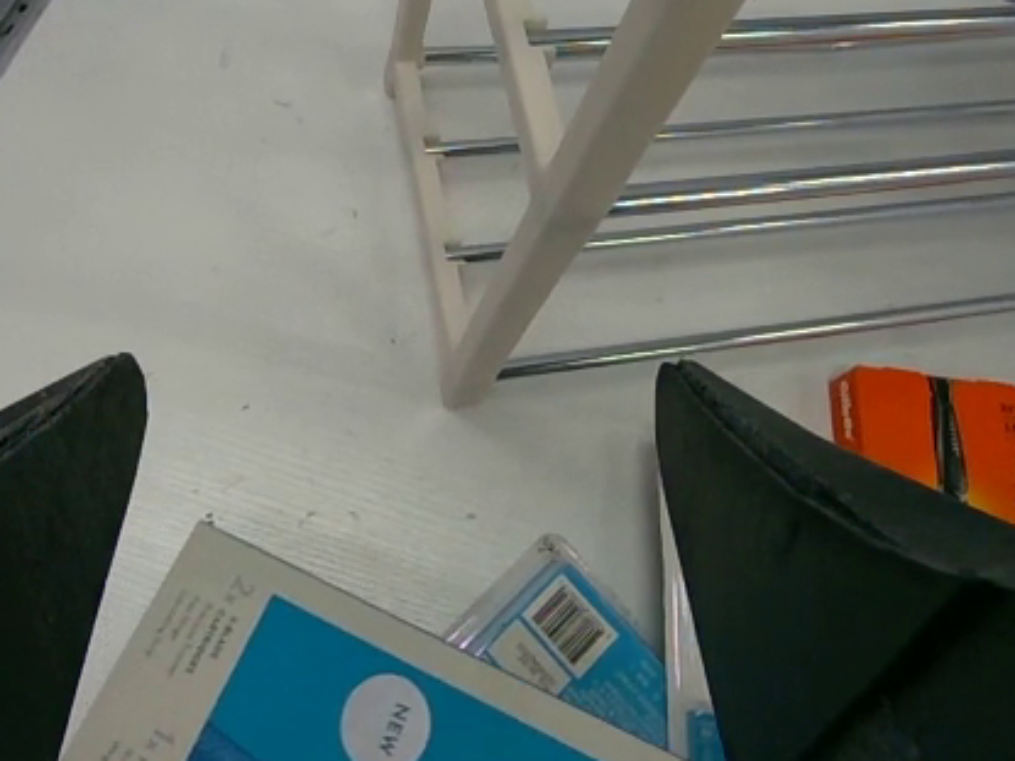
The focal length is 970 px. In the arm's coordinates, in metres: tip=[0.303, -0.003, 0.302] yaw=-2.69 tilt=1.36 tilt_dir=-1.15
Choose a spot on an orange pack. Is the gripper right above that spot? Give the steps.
Orange pack: pixel (969, 439)
Spot straight below the gripper: (319, 613)
Gap right in the image ~ 0.299 m
Gap up in the image ~ 0.085 m
Image right, in the arm's axes = (cos(yaw), sin(yaw)) = (cos(-2.69), sin(-2.69)) = (-0.900, -0.436)
Image up, in the arm's axes = (-sin(yaw), cos(yaw)) = (0.436, -0.900)
Move = gap right * image right + gap up * image up = 0.299 * (-0.900, -0.436) + 0.085 * (0.436, -0.900) = (-0.232, -0.207) m
Target = tip + move = (0.303, -0.003) + (-0.232, -0.207) = (0.071, -0.210) m
Distance to move = sqrt((-0.232)**2 + (-0.207)**2) = 0.311 m
Lined up (within 0.02 m)? 0.311 >= 0.02, so no
